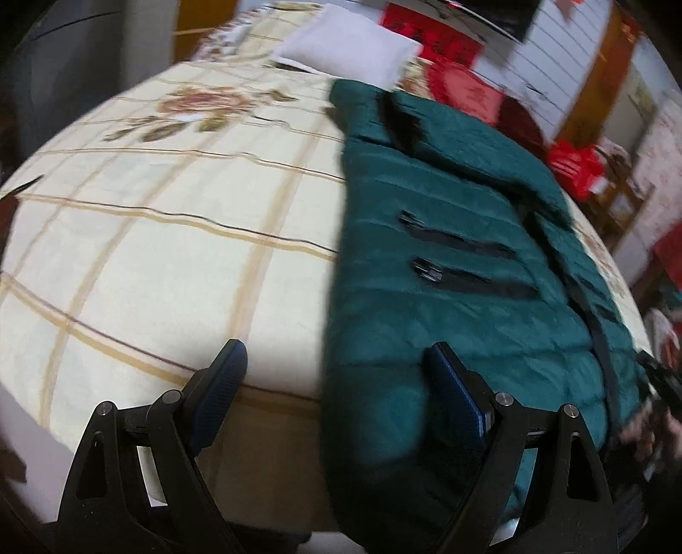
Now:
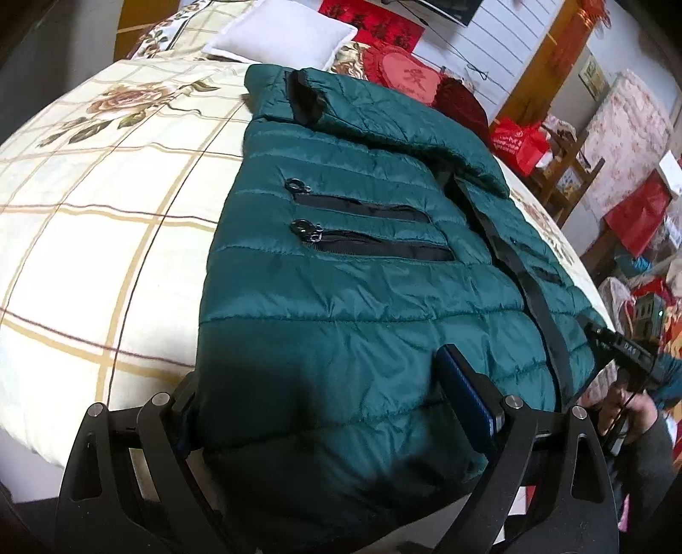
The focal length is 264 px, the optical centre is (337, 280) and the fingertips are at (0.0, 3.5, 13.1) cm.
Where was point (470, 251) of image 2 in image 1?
[551, 291]
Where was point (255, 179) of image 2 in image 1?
[372, 208]
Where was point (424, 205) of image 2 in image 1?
[512, 242]
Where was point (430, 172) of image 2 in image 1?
[511, 206]
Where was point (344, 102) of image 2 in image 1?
[439, 131]
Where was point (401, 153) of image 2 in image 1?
[486, 185]
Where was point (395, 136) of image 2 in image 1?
[485, 170]
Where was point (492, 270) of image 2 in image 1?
[569, 311]
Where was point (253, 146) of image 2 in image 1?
[360, 170]
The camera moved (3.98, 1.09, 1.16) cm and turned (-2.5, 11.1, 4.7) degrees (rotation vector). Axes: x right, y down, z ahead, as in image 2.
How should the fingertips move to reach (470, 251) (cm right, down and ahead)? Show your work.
Match in image 1: (551, 291)
Lens distortion: too large to triangulate
Estimated depth ~ 18.3 cm
Right of the camera ~ 10.2 cm
Down from the camera ~ -2.2 cm
Offset = (right, down, depth) - fingertips = (10.2, -2.2, 18.3) - (0.0, 3.5, 13.1) = (10.2, -5.7, 5.2) cm
Between the fingers? no
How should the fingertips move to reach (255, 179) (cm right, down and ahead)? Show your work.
Match in image 1: (372, 208)
Lens distortion: too large to triangulate
Estimated depth ~ 16.2 cm
Right of the camera ~ -5.5 cm
Down from the camera ~ -6.8 cm
Offset = (right, down, depth) - fingertips = (-5.5, -6.8, 16.2) - (0.0, 3.5, 13.1) = (-5.5, -10.3, 3.1) cm
Between the fingers? no
